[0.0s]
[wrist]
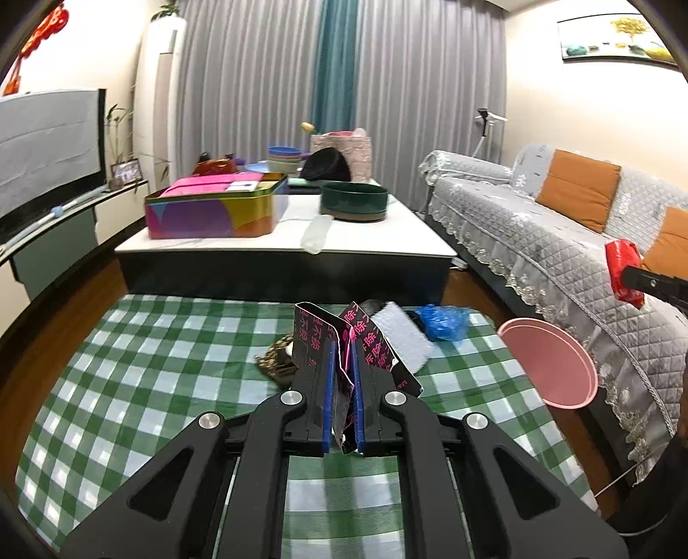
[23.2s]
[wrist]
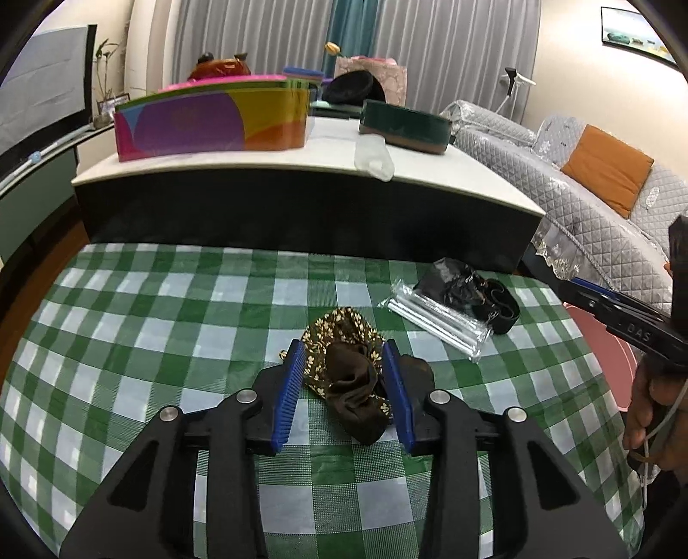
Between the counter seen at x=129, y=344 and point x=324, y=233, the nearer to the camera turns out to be the counter seen at x=129, y=344.
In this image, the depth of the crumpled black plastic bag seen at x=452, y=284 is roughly 24.4 cm.
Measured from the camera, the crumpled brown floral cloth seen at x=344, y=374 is 14.8 cm away.
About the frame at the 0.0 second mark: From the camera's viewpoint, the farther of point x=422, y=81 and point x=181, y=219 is point x=422, y=81.
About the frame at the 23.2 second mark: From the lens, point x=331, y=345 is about 16.4 cm away.
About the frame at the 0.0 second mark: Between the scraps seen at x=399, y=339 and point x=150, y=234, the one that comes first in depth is the scraps seen at x=399, y=339.
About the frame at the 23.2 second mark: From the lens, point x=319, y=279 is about 25.7 cm away.
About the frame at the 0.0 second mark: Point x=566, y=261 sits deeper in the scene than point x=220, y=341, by 26.8 cm.
